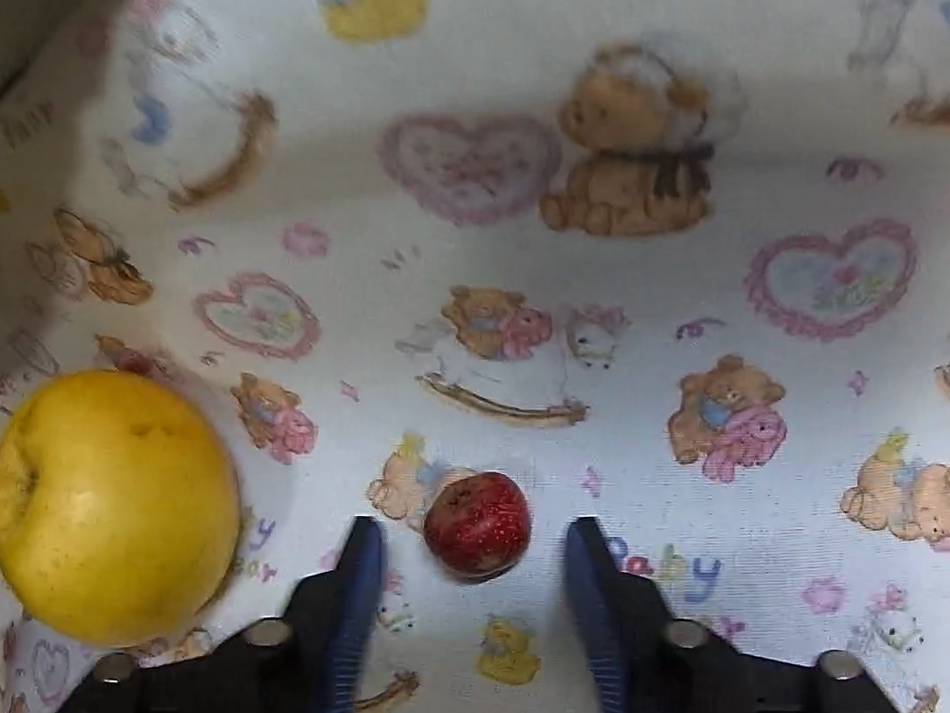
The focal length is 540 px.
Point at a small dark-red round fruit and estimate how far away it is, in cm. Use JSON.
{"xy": [475, 525], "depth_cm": 12.1}
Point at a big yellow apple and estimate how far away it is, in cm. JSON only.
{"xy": [112, 504], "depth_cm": 10.8}
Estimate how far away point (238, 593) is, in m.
0.152
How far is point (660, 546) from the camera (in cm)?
12.3
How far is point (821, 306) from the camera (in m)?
0.090
